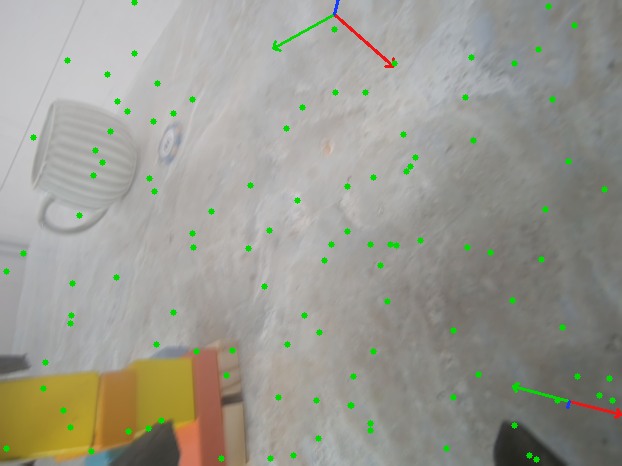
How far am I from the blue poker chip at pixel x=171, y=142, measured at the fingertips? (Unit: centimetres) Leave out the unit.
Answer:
31.5
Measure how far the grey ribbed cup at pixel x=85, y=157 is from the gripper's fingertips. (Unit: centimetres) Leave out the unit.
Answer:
36.2
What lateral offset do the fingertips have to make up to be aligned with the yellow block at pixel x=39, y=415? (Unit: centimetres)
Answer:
left by 12.1
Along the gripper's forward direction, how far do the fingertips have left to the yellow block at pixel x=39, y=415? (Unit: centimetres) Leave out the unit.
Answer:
3.5
